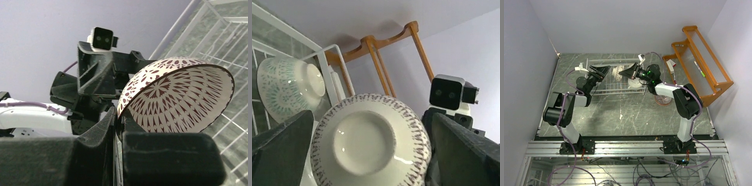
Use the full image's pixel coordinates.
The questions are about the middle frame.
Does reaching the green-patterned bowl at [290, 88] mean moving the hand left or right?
left
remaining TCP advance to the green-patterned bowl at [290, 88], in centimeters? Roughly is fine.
12 cm
